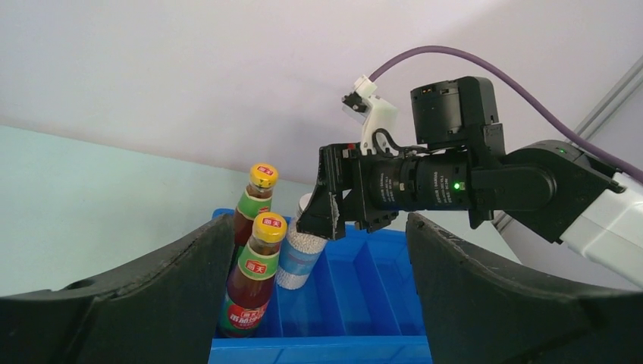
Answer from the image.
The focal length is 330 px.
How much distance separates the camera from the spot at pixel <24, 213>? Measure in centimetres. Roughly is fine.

44

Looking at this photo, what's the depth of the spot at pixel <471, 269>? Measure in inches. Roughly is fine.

3

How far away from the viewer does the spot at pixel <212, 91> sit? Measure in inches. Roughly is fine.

23

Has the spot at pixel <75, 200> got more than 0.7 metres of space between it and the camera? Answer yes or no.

No

